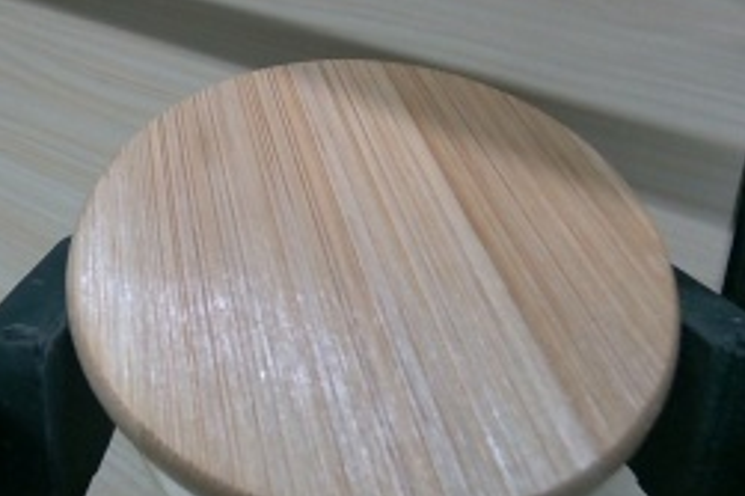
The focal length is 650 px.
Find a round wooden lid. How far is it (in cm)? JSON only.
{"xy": [372, 295], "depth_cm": 6.7}
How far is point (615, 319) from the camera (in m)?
0.066
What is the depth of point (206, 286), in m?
0.068
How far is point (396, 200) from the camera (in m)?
0.077
